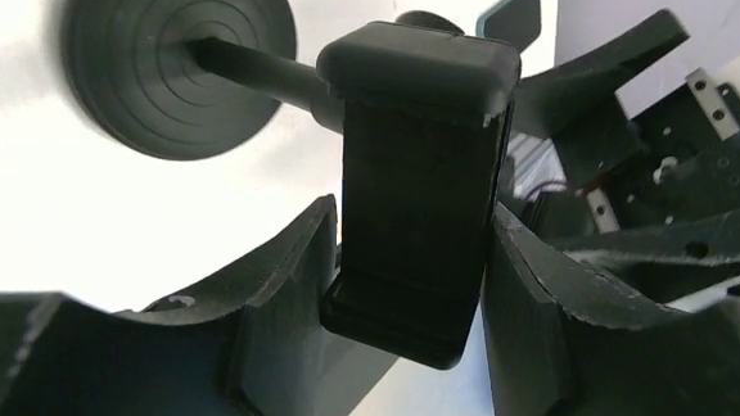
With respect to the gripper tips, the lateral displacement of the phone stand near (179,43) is 11.0 cm to the left.
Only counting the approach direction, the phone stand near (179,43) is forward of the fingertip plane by 10.9 cm.
